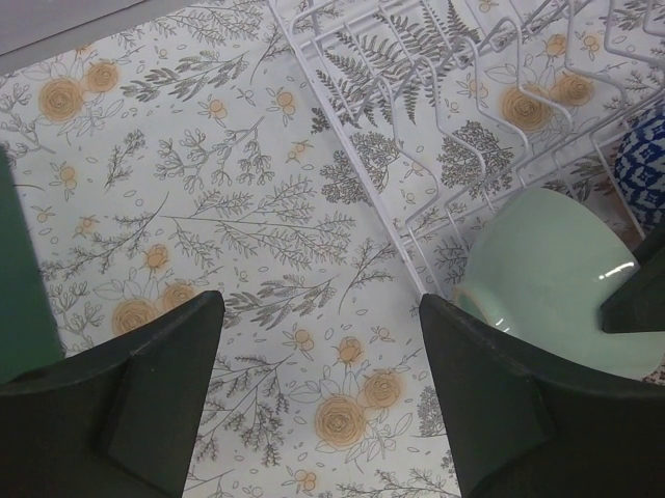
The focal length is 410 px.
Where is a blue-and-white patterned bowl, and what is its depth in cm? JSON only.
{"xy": [640, 158], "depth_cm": 27.1}
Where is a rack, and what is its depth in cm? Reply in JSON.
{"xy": [313, 33], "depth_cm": 33.8}
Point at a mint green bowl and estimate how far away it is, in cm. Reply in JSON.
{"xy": [546, 264], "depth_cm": 19.3}
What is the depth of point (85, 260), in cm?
33.6
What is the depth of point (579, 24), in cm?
32.6
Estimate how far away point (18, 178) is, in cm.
34.4
